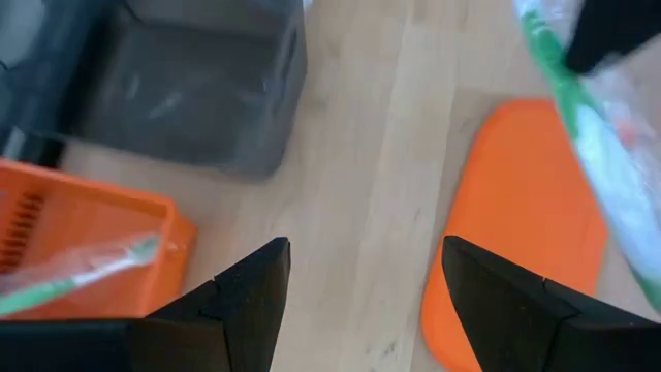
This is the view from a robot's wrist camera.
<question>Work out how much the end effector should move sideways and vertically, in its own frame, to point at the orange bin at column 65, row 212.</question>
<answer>Left: 0.218 m, down: 0.049 m.</answer>
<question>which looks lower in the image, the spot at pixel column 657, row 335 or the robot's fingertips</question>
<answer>The spot at pixel column 657, row 335.</answer>
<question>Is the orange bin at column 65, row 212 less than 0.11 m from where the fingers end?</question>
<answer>Nope.</answer>
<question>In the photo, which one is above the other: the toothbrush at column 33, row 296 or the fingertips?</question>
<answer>The fingertips.</answer>
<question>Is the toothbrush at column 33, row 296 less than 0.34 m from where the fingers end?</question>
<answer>Yep.</answer>
